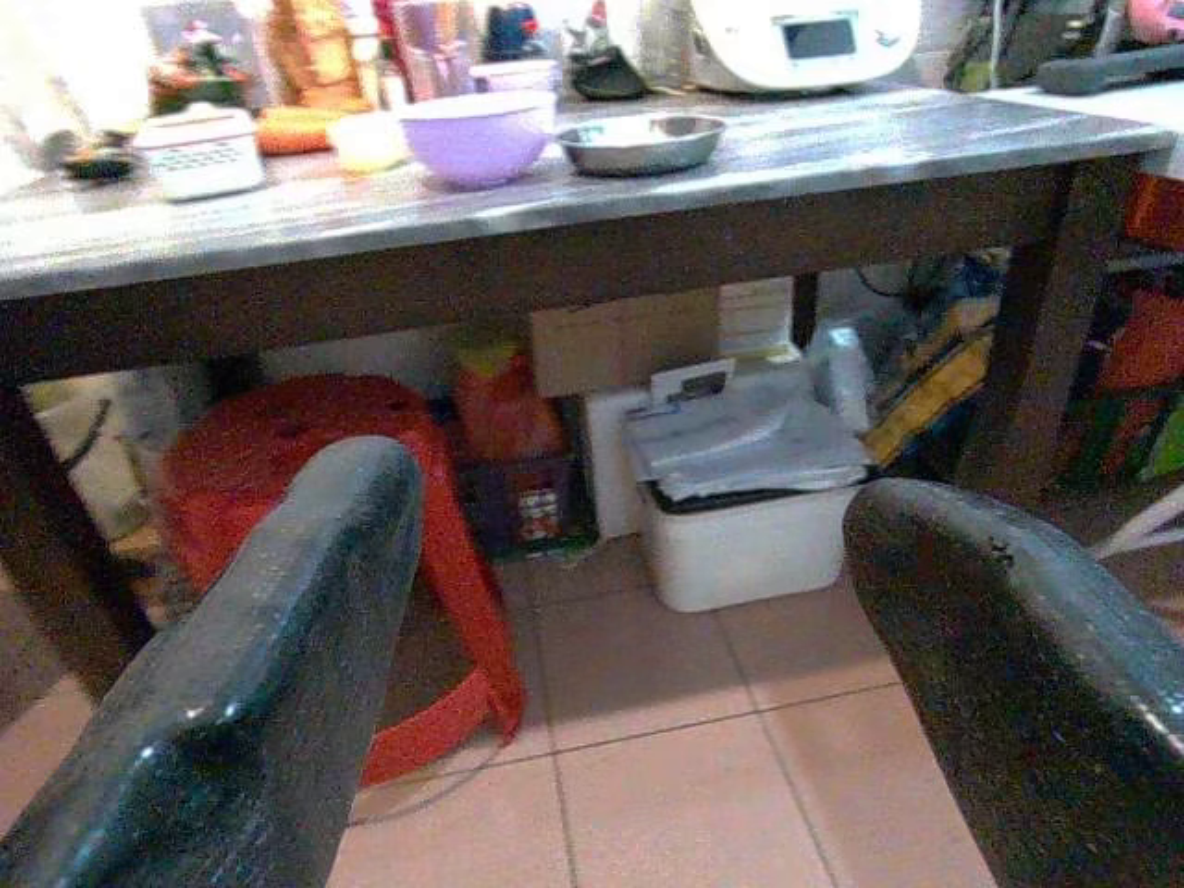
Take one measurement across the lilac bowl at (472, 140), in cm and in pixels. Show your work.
True size ≈ 11.9 cm
Endpoints: (410, 146), (550, 134)
Size in the image = √((550 - 410)² + (146 - 134)²) = 141 px
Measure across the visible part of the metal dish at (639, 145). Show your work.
True size ≈ 13.1 cm
Endpoints: (561, 145), (716, 145)
Size in the image = 716 - 561 = 155 px
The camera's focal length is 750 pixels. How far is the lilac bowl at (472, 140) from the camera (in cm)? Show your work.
Distance = focal length · true size / size in the image = 750 · 11.9 / 141 = 63.3 cm
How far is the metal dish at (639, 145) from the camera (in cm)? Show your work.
Distance = focal length · true size / size in the image = 750 · 13.1 / 155 = 63.4 cm
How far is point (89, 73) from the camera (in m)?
1.058
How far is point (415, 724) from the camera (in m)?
0.898
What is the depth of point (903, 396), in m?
1.134
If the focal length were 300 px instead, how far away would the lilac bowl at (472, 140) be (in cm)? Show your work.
Distance = focal length · true size / size in the image = 300 · 11.9 / 141 = 25.3 cm
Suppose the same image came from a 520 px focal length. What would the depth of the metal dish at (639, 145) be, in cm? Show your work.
Distance = focal length · true size / size in the image = 520 · 13.1 / 155 = 43.9 cm
